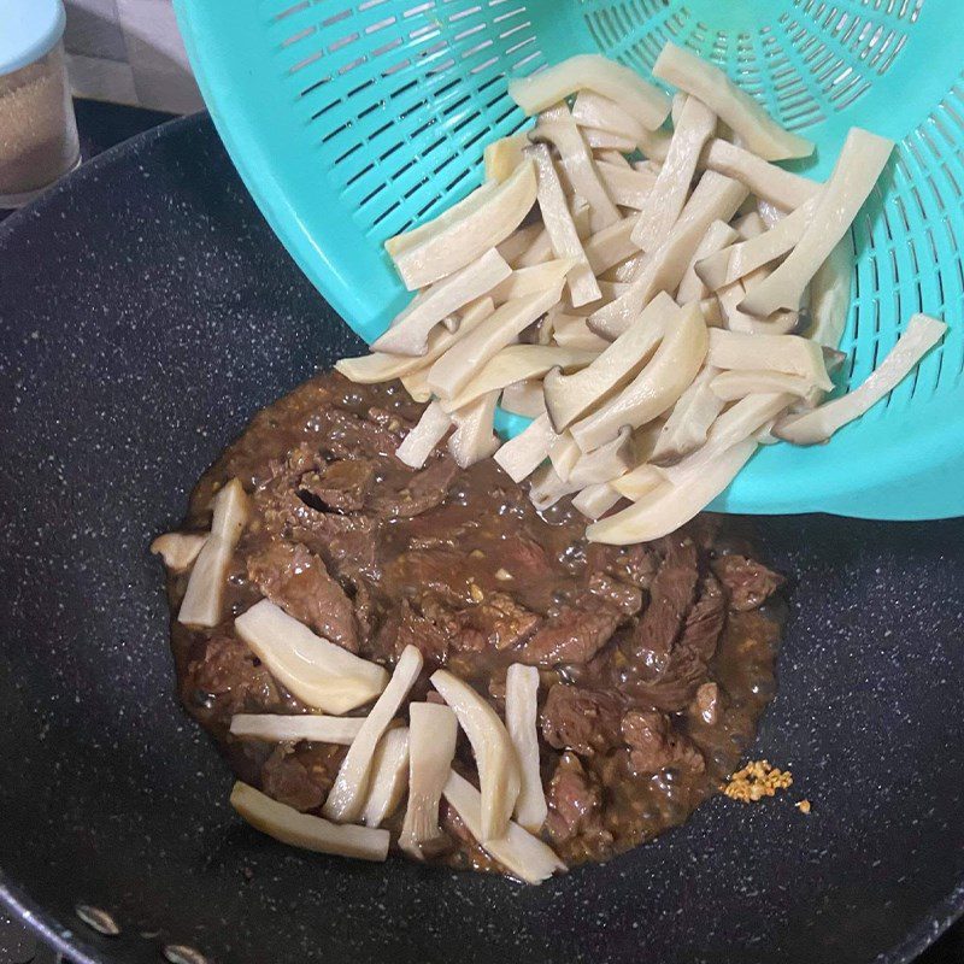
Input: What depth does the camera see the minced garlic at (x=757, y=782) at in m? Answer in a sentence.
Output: The minced garlic at (x=757, y=782) sits 0.516 m from the camera.
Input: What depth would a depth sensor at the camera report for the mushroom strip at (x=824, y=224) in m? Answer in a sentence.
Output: Looking through the camera, the mushroom strip at (x=824, y=224) is about 0.472 m away.
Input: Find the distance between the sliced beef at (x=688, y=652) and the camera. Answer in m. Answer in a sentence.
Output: Measured from the camera, the sliced beef at (x=688, y=652) is 0.536 m away.
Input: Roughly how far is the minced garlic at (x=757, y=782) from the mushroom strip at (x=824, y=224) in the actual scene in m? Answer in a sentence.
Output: As the crow flies, the minced garlic at (x=757, y=782) to the mushroom strip at (x=824, y=224) is 0.188 m.
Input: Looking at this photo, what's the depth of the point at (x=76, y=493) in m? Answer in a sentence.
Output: The point at (x=76, y=493) sits 0.531 m from the camera.
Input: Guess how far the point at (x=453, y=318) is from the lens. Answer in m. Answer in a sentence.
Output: The depth of the point at (x=453, y=318) is 0.512 m.
